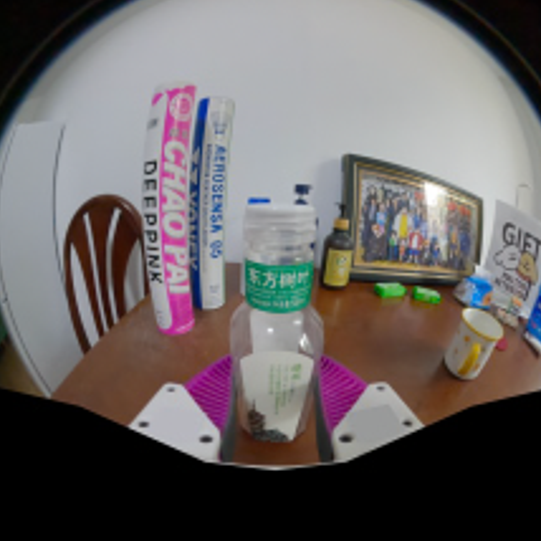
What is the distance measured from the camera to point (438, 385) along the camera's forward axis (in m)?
0.21

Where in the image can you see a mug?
(471, 342)

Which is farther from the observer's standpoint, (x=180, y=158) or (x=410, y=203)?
(x=410, y=203)

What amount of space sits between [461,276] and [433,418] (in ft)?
2.07

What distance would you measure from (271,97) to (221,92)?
158 mm

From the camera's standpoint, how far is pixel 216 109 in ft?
0.91

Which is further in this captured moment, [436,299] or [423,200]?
[423,200]

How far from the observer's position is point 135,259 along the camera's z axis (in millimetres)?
610

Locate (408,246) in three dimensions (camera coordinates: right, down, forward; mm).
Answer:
(400, -70, 551)

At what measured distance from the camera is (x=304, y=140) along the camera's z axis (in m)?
0.54

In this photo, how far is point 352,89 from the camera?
0.47 meters

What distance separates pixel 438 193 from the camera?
1.689ft

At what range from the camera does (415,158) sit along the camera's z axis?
53.2cm

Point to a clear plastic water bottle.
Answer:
(276, 329)

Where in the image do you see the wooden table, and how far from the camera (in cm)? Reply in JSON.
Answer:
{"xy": [398, 347], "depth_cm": 30.9}

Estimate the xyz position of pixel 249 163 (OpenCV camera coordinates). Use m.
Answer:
(-0.062, -0.301, 0.567)

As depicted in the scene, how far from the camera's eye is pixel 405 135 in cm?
50.9

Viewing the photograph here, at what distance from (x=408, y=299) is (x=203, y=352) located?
1.576 ft

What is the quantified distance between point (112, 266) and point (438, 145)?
1159 millimetres
